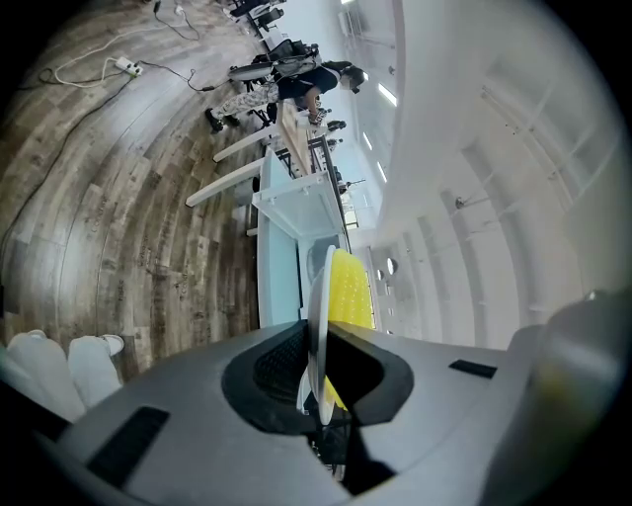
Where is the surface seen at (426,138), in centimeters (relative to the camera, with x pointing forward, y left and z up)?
(179.8, -186.4, 190.0)

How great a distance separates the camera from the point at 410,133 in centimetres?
177.0

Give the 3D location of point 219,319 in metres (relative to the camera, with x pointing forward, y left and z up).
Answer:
(0.982, 0.732, -0.522)

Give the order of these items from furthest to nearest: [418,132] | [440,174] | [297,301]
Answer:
[440,174]
[418,132]
[297,301]

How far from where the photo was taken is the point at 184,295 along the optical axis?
2.478 feet

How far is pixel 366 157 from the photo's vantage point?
4615 mm

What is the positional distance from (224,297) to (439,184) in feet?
15.135

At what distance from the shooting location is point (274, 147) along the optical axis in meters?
2.424

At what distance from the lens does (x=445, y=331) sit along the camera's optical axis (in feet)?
10.561

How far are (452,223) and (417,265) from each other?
7.229ft

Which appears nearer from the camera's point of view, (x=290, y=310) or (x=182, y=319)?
(x=290, y=310)

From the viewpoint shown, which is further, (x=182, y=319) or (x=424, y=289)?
(x=424, y=289)

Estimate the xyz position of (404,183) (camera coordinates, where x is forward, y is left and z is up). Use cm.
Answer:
(293.6, -203.9, 156.8)

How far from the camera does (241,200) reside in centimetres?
141.0

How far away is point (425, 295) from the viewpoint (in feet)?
14.170

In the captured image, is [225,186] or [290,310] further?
[225,186]

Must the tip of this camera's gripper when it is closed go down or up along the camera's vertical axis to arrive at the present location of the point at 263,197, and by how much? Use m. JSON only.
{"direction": "up", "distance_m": 0.215}

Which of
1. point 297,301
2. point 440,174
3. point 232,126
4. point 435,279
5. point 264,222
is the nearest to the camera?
point 264,222

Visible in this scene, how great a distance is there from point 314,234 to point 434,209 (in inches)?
182.60

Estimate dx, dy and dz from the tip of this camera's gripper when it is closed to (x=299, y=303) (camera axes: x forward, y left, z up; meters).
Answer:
(0.565, 0.079, -0.189)

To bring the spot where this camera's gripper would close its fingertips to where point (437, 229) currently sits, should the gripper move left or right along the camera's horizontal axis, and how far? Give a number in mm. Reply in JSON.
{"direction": "right", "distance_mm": 3522}

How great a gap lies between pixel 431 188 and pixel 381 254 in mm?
3729

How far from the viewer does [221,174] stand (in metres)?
1.210

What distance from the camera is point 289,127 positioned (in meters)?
1.072

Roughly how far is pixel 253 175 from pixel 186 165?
2.316ft

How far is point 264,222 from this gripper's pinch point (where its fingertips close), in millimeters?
507

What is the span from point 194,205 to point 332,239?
993 millimetres
